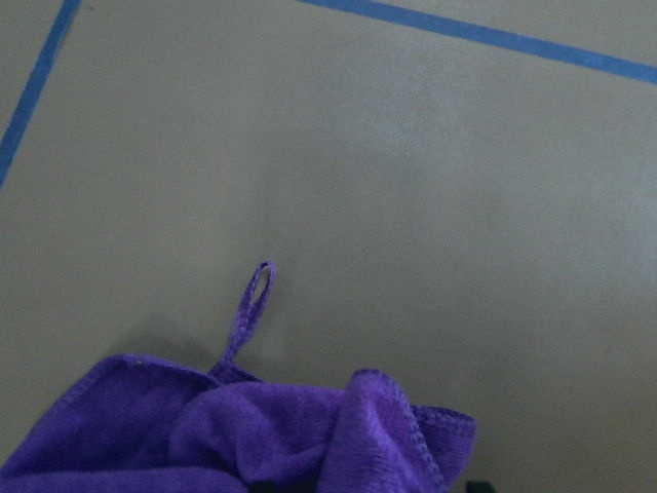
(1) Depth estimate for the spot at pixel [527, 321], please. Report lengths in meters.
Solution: The spot at pixel [527, 321] sits about 0.224 m away.
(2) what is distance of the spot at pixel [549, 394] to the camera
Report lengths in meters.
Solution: It's roughly 0.218 m from the lens.
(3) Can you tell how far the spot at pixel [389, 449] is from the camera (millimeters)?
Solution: Maybe 159 mm.
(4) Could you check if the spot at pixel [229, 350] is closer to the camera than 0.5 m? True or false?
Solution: True
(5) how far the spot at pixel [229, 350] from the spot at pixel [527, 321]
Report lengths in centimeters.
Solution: Looks like 14.0 cm.
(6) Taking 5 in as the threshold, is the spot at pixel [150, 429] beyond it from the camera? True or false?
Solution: True
